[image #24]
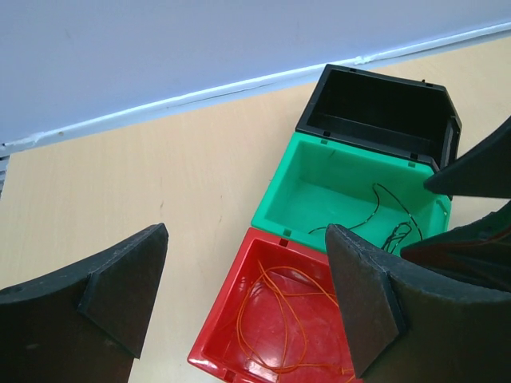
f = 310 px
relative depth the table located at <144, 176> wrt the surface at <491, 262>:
24 cm
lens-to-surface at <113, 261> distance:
10 cm
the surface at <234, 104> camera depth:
48 cm
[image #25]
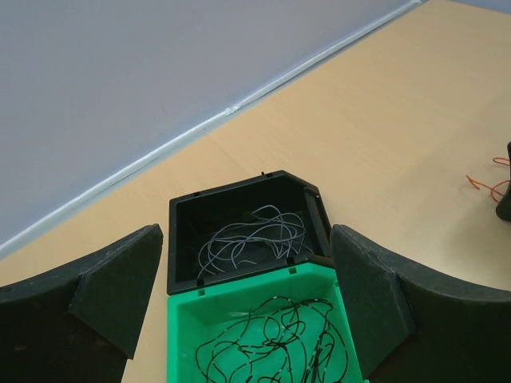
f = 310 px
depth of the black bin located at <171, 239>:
33 cm
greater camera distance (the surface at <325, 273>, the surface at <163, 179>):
The surface at <163, 179>
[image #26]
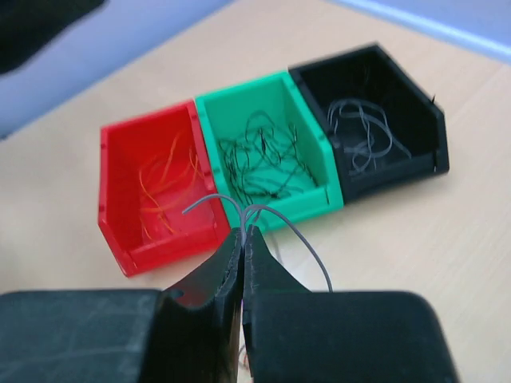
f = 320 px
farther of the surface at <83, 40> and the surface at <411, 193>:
The surface at <83, 40>
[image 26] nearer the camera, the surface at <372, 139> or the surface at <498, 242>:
The surface at <498, 242>
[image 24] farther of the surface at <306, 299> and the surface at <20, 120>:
The surface at <20, 120>
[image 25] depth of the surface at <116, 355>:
10 cm
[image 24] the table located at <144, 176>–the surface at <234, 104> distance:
17 cm
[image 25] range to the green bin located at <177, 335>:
27 cm
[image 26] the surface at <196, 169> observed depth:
42 cm
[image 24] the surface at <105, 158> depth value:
44 cm
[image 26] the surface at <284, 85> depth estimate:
38 cm
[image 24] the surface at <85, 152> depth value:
45 cm
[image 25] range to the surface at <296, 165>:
47 cm
